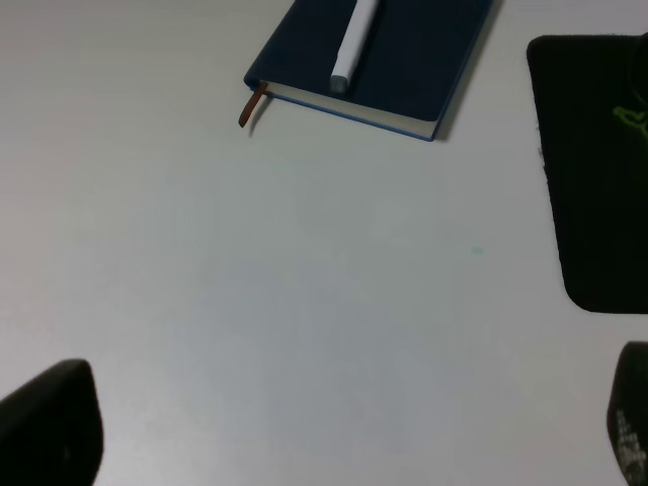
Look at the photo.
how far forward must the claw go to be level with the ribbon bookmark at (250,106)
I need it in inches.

Approx. 14.4in.

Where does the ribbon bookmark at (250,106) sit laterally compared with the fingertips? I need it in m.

0.061m left to line up with the ribbon bookmark at (250,106).

